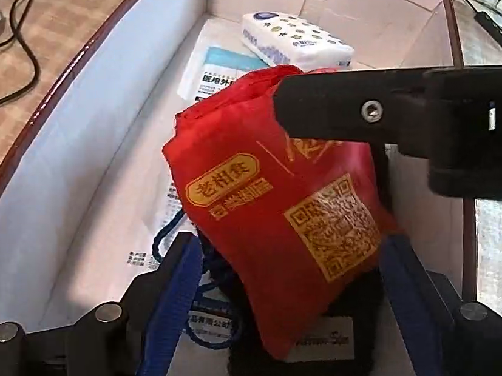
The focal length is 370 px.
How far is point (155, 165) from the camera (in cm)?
22.5
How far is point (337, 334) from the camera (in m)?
0.165
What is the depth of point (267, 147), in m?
0.153
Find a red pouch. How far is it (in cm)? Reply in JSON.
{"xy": [293, 214], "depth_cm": 14.2}
